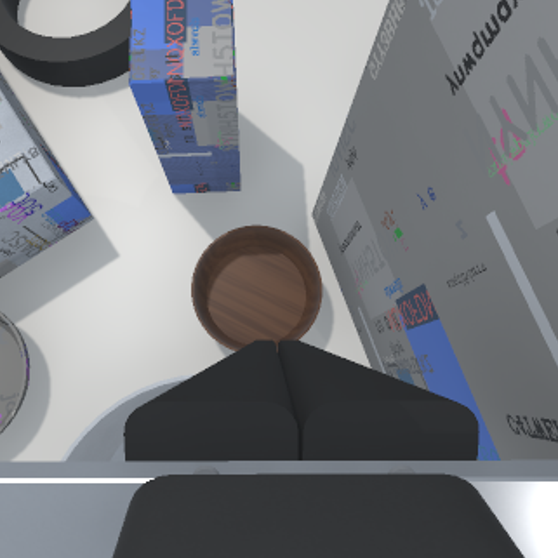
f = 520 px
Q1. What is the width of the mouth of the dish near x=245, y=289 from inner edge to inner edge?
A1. 5.8 centimeters

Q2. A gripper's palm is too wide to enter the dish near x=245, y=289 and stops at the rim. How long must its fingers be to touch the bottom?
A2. 1.8 centimeters

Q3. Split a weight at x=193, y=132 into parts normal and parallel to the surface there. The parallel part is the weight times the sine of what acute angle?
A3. 90°

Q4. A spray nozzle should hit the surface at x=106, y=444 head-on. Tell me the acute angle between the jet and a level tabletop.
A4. 12°

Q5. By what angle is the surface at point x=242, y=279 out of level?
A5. 0°

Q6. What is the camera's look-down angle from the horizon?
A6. 78°

